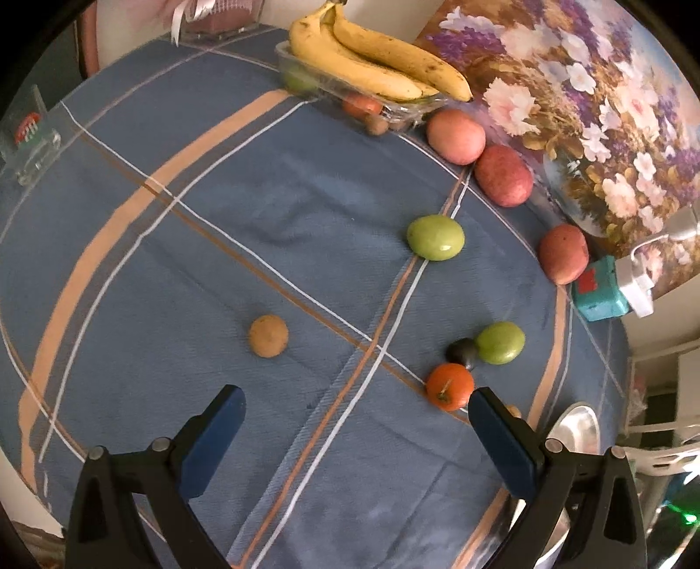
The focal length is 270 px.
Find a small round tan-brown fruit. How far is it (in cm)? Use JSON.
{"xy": [268, 335], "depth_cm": 15.6}
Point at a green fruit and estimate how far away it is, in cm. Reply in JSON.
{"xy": [436, 237], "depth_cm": 20.3}
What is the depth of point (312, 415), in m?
0.17
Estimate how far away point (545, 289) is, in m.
0.28
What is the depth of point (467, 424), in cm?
20.6
